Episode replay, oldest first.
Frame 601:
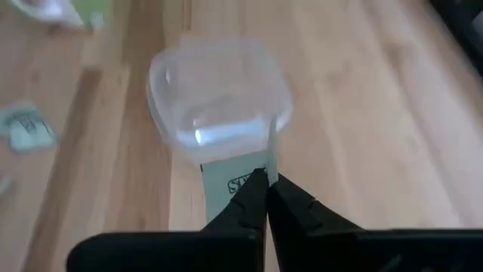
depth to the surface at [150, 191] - 0.182 meters
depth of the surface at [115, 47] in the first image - 0.249 meters
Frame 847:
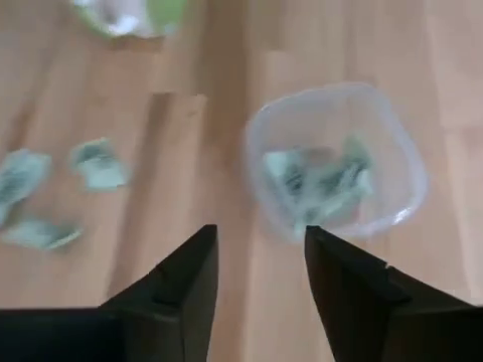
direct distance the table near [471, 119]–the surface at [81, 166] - 0.288 meters
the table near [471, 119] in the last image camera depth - 0.241 meters
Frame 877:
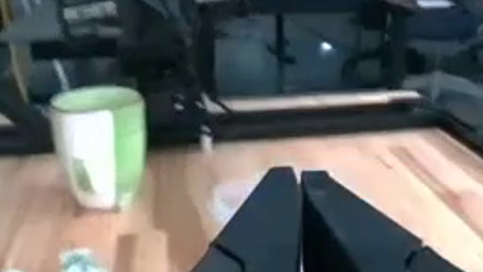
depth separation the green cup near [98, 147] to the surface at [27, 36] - 0.698 meters
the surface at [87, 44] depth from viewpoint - 0.586 meters
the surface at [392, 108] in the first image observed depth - 0.235 meters
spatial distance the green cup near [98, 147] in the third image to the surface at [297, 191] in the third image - 0.487 meters
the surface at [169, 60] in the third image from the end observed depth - 0.178 meters
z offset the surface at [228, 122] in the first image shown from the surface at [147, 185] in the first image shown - 0.030 meters
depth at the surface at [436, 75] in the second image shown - 0.257 meters
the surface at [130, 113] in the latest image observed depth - 0.569 meters
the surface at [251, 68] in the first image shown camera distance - 0.248 meters
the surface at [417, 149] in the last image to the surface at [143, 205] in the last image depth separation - 0.126 meters
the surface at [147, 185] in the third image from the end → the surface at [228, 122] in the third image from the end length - 0.083 meters
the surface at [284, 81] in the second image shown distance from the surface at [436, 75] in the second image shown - 0.119 meters
